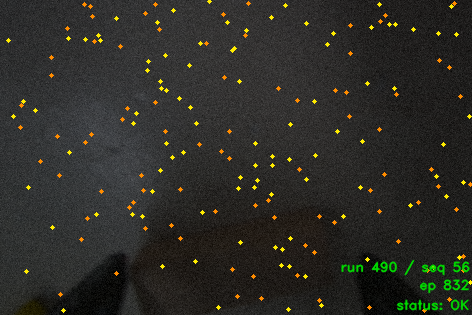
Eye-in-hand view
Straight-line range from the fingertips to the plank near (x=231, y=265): 0.4 cm.
